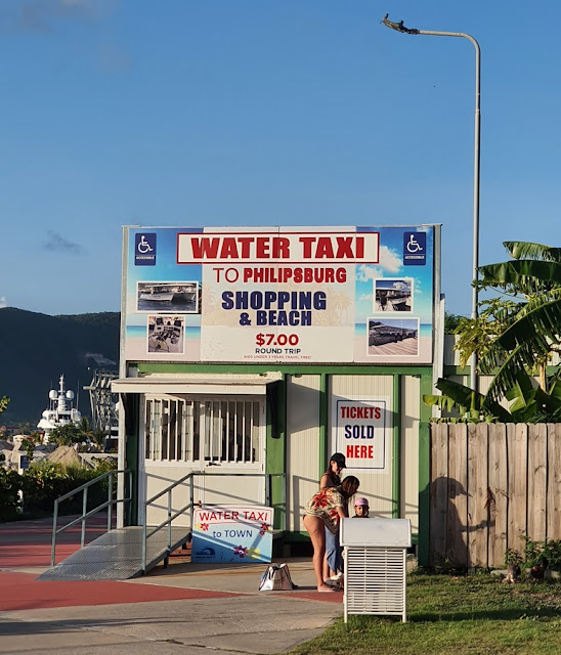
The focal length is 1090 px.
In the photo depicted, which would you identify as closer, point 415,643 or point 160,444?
point 415,643

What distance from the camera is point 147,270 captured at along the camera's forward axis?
58.4 feet

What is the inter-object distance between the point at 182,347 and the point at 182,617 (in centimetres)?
700

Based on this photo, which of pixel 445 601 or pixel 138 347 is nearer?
pixel 445 601

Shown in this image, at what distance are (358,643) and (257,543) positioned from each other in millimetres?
6493

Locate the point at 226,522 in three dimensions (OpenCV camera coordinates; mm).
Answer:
(-794, 2881, 16125)

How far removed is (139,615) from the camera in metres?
11.4

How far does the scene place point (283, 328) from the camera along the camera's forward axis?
17438 mm

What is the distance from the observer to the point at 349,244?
1738 cm

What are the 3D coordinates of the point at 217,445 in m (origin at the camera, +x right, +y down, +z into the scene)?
(-1.02, 1.92, 17.72)

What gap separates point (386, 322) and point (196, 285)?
3.12 m

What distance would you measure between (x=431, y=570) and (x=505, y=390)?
8.87 ft

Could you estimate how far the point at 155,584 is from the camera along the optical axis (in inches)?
544

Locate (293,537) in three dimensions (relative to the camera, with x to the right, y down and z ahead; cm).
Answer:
(20, 332, 1723)

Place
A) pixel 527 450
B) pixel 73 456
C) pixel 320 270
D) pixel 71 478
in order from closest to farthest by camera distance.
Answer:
pixel 527 450
pixel 320 270
pixel 71 478
pixel 73 456

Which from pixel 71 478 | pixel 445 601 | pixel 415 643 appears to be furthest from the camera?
pixel 71 478

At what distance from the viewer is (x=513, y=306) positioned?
17219 mm

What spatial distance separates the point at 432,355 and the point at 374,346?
93cm

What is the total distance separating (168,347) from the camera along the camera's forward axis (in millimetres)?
17750

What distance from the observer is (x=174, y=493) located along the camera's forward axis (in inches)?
691

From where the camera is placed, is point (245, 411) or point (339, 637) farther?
point (245, 411)

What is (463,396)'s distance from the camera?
51.7ft

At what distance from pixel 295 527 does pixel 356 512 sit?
457 cm
